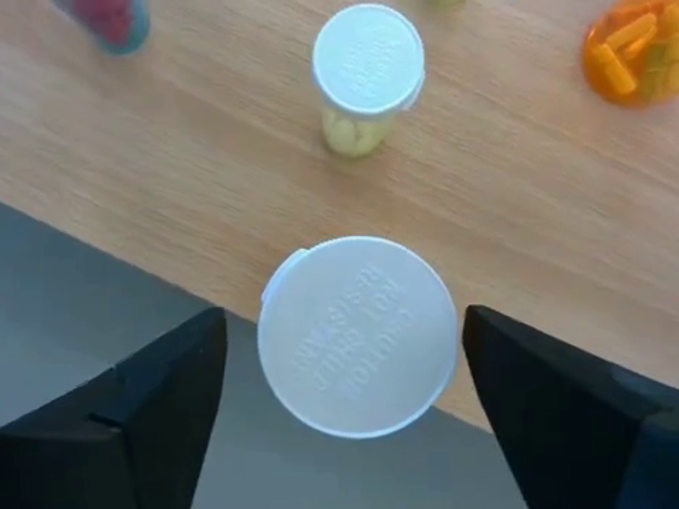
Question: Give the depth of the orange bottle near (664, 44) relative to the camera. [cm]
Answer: About 13.9 cm from the camera.

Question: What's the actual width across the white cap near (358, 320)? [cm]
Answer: It's about 4.3 cm across.

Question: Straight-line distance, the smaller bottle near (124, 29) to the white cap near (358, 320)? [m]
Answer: Best guess: 0.132 m.

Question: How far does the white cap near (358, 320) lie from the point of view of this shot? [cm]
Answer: It's 9.9 cm away.

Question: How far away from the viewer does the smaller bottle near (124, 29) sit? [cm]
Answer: Maybe 15.8 cm.

